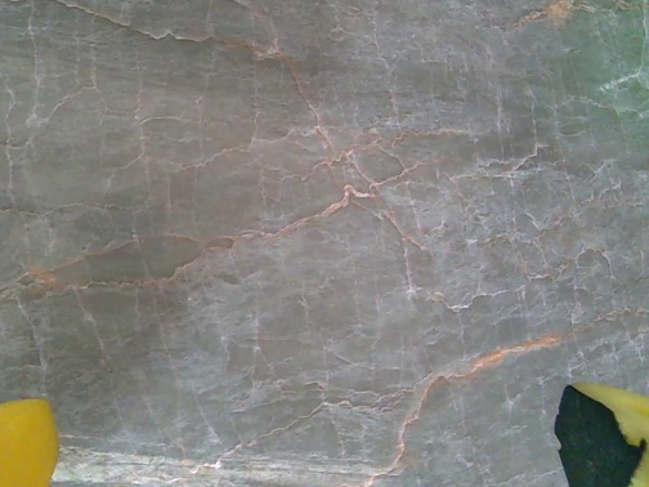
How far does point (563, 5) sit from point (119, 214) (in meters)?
0.240

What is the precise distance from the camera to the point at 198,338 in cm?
19.6

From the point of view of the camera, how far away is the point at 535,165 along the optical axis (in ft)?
0.837

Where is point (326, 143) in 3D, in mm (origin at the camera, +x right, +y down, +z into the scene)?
(1, -42, 214)

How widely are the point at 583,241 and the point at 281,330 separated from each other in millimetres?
167

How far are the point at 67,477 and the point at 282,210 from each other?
0.415ft

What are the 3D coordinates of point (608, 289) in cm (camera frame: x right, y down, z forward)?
(14.9, 2.4, 27.5)

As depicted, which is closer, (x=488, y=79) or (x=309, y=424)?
(x=309, y=424)

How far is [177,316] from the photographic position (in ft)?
0.631

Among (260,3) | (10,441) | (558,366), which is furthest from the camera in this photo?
(558,366)

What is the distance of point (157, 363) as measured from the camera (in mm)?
190

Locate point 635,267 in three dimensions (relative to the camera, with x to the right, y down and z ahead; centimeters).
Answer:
(16.8, 1.3, 28.2)

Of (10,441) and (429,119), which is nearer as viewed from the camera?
(10,441)

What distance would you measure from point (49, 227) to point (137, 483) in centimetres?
10.1

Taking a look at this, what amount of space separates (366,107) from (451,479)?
17.4 centimetres

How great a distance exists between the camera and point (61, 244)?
0.579 ft

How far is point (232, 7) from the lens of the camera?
0.197 meters

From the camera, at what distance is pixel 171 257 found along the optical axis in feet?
0.627

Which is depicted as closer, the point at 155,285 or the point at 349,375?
the point at 155,285

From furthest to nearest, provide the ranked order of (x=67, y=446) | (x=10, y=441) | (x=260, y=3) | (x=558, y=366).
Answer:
(x=558, y=366) > (x=260, y=3) > (x=67, y=446) > (x=10, y=441)

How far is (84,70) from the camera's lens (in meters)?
0.178

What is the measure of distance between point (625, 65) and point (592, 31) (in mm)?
28

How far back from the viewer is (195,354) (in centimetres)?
19.5
